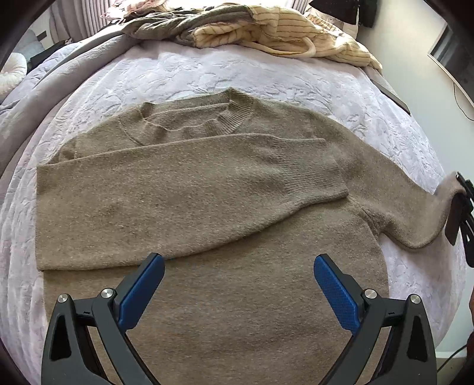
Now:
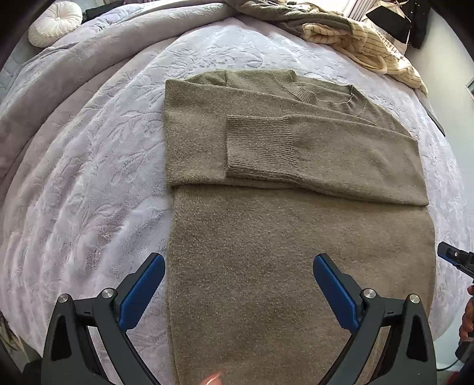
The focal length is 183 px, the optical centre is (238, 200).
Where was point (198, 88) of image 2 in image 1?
[53, 169]
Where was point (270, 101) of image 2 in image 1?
[102, 162]
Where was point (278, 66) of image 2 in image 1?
[135, 103]
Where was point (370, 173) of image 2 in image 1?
[230, 228]
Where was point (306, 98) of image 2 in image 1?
[150, 137]
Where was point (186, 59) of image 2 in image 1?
[64, 124]
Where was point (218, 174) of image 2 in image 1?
[57, 260]
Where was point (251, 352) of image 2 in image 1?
out of view
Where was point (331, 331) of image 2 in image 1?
out of view
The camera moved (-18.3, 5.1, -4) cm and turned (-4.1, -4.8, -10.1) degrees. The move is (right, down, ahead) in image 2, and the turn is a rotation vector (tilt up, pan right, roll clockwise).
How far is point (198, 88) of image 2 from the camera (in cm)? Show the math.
Match in image 1: (53, 169)
Lens distortion: too large to triangulate
Depth ≈ 20.9 cm
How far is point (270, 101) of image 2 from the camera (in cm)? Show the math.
Match in image 1: (102, 162)
Lens distortion: too large to triangulate
Depth ≈ 22.6 cm
